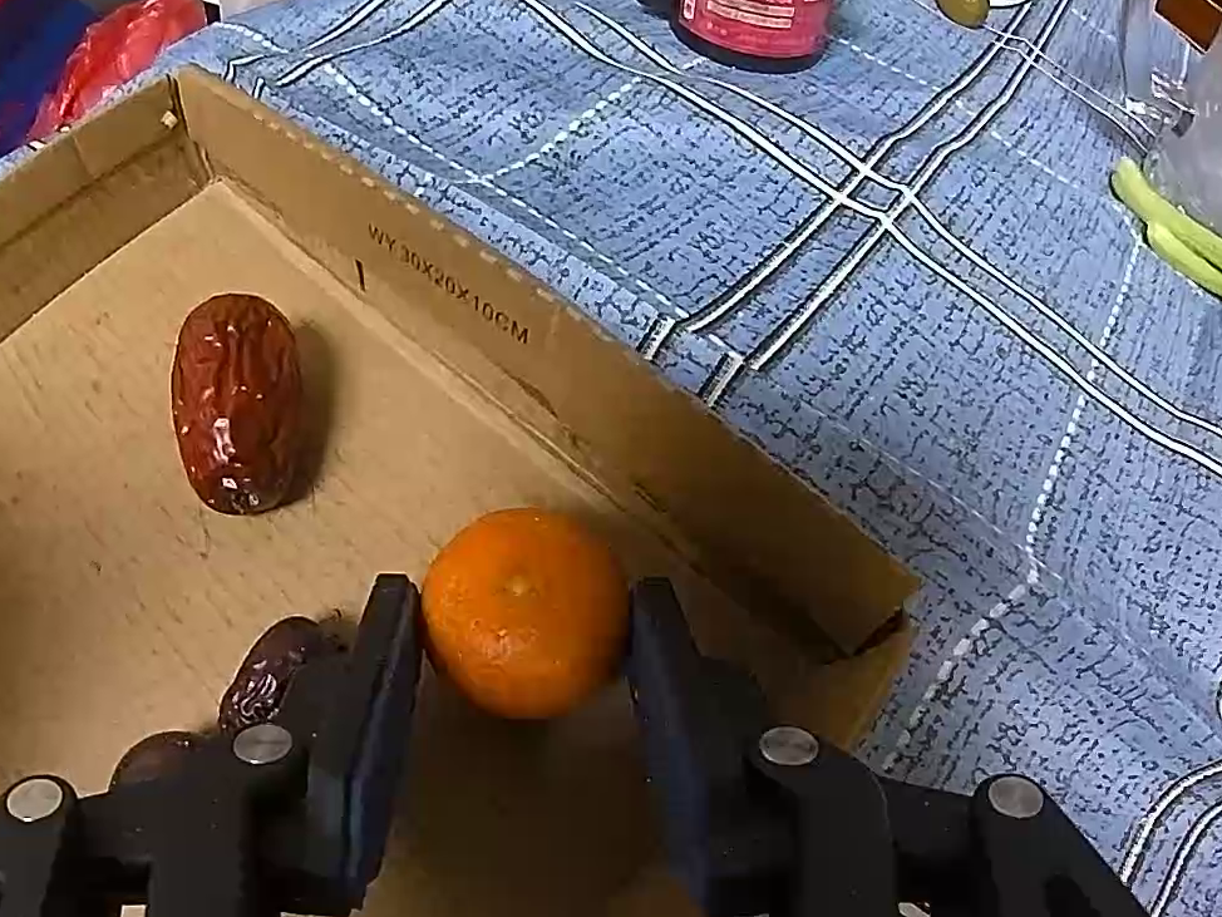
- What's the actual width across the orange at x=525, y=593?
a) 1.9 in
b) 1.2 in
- b)
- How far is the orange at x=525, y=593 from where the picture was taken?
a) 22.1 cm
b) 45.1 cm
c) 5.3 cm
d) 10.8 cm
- d)
